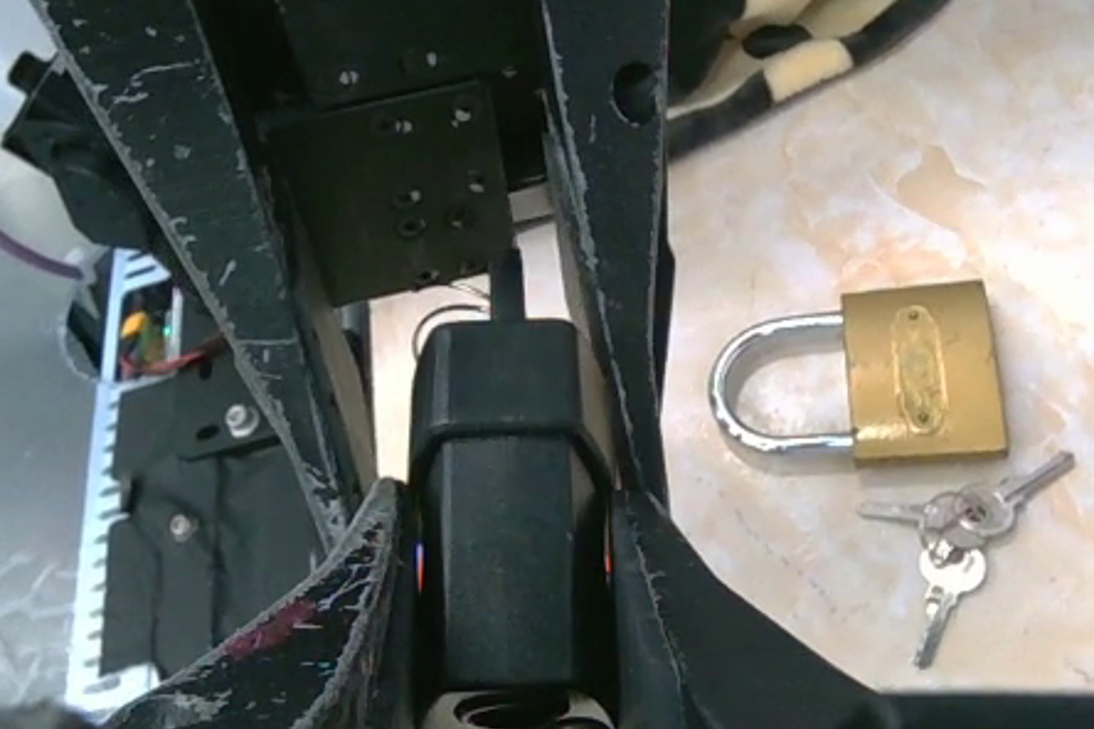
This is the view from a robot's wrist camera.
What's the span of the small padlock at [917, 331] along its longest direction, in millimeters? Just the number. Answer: 100
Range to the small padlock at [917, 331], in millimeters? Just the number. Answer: 376
